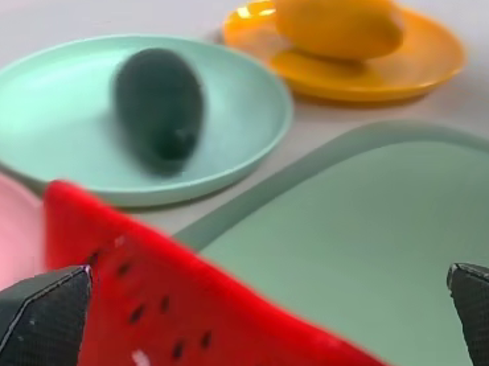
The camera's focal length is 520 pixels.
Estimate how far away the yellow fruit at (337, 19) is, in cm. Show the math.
Actual size: about 9.3 cm
Opposite edges: (276, 19), (401, 19)
Size in the image = 401 - 276 = 125 px
Depth = focal length * actual size / size in the image = 520 * 9.3 / 125 = 38.7 cm
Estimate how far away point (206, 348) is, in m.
0.140
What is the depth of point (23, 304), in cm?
7.5
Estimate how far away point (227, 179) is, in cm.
28.2
